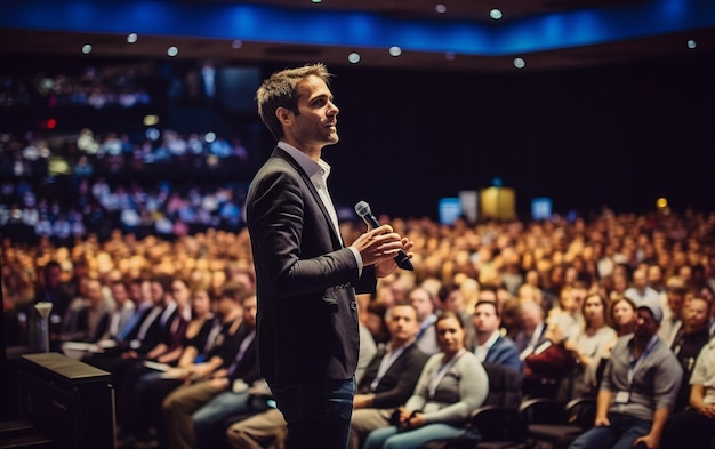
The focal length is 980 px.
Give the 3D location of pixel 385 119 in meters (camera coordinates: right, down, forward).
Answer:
(0.52, -1.96, 18.36)

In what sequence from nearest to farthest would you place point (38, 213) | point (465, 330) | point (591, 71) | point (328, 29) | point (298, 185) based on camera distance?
point (298, 185) → point (465, 330) → point (328, 29) → point (38, 213) → point (591, 71)

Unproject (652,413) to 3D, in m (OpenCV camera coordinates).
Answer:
(1.46, 0.93, 4.84)

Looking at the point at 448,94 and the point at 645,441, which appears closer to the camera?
the point at 645,441

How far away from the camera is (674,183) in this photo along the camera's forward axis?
58.5ft

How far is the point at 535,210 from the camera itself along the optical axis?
63.2 ft

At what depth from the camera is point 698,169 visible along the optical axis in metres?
17.5

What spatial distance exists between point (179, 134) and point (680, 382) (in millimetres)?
13217

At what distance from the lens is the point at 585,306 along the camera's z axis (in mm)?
6043

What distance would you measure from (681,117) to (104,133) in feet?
33.4

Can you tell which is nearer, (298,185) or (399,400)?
(298,185)

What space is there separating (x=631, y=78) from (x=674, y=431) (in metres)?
14.5

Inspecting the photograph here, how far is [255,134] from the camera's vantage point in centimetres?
1717

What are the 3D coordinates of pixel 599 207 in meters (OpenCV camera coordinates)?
(4.63, -0.33, 18.83)

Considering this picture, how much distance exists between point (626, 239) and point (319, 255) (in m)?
9.90

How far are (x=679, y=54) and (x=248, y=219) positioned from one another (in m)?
13.7

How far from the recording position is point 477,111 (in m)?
19.0

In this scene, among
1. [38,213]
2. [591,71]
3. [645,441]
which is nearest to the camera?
[645,441]

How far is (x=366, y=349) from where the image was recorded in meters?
5.89

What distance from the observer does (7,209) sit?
15547 millimetres

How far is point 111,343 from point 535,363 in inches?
154

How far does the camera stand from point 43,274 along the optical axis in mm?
9555

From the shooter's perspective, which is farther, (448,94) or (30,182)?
(448,94)
